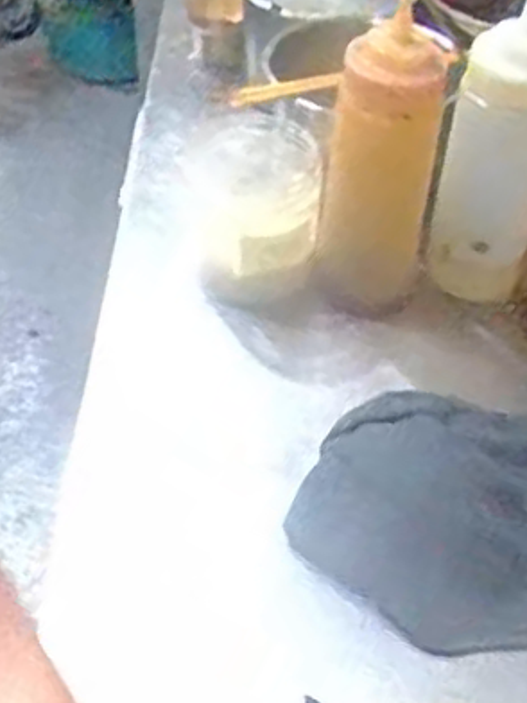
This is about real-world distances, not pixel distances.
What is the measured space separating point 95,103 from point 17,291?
1.499 ft

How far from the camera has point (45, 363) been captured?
78.91 inches

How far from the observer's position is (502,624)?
1.690 feet

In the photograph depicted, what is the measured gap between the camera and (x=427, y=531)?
0.54m

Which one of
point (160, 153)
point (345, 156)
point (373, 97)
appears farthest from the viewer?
point (160, 153)

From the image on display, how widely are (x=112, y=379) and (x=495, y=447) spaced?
0.31 meters

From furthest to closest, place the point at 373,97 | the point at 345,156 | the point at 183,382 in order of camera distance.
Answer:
the point at 183,382, the point at 345,156, the point at 373,97

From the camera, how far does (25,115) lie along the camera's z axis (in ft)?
7.28

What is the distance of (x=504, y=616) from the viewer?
20.46 inches

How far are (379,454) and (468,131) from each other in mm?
217

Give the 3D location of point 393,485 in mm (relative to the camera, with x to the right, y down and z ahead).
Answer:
(67, 69, 556)

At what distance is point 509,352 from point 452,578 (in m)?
0.17

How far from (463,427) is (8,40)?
7.003ft

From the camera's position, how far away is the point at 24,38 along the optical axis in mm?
2478

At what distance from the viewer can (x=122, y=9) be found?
2.33 m

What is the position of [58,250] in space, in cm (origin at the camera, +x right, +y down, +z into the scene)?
(-38.8, -19.1, 204.1)

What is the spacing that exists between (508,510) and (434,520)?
0.04 metres

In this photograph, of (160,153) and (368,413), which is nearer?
(368,413)

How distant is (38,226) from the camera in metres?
2.08

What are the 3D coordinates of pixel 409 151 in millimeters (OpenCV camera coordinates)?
(81, -111, 603)

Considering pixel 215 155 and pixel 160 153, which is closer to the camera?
pixel 215 155

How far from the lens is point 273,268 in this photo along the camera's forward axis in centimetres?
68.4

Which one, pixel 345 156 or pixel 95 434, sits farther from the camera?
pixel 95 434
